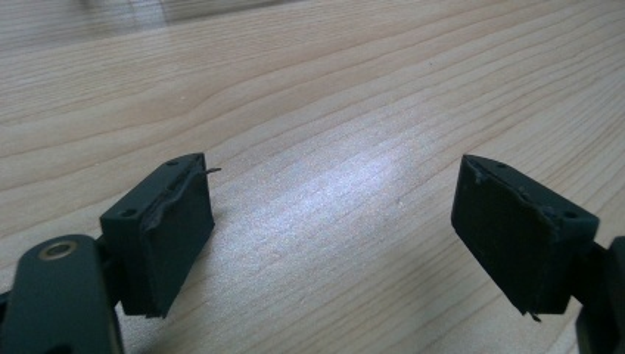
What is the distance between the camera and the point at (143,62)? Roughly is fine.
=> In this image, the depth of the point at (143,62) is roughly 134 mm.
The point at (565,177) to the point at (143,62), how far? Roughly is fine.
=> In the real scene, the point at (565,177) and the point at (143,62) are separated by 193 mm, point to point.
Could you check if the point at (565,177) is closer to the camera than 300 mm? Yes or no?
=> Yes
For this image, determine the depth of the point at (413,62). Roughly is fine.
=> The depth at the point at (413,62) is 164 mm.
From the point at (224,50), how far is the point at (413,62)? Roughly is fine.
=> distance from the point at (224,50) to the point at (413,62) is roughly 94 mm
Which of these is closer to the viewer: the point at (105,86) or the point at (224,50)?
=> Between the point at (224,50) and the point at (105,86), the nearer to the camera turns out to be the point at (105,86).
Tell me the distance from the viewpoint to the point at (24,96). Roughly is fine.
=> The camera sees the point at (24,96) at a depth of 117 mm.
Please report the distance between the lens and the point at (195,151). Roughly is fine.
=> Looking through the camera, the point at (195,151) is about 119 mm away.
